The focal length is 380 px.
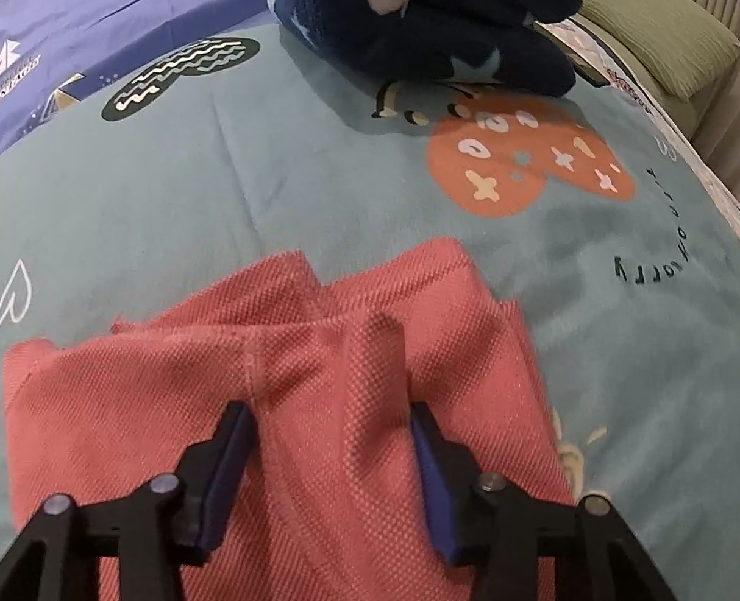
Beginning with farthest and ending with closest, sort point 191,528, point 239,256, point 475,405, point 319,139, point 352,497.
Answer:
1. point 319,139
2. point 239,256
3. point 475,405
4. point 352,497
5. point 191,528

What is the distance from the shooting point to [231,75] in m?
0.235

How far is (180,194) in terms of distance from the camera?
0.589 ft

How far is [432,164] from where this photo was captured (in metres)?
0.184

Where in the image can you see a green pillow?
(659,38)

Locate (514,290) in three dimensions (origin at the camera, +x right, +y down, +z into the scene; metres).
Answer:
(0.061, -0.005, 0.151)

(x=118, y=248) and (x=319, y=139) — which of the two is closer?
(x=118, y=248)

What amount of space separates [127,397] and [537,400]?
0.144 metres

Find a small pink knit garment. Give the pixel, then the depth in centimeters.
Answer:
(281, 421), 10.9 centimeters

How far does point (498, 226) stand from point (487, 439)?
100mm

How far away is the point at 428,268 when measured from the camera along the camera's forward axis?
0.457ft

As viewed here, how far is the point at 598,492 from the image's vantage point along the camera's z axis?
114 millimetres

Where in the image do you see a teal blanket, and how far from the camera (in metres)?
(160, 190), 0.182 metres

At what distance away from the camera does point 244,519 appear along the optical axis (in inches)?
3.57

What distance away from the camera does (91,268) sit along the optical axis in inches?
6.31

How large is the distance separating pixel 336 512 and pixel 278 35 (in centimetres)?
35.7

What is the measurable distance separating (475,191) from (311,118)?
105 millimetres

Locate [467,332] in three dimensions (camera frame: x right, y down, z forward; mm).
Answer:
(33, 10, 122)

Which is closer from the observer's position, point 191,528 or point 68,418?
point 191,528

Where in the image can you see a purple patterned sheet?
(68, 25)

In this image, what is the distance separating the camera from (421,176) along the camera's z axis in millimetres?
180
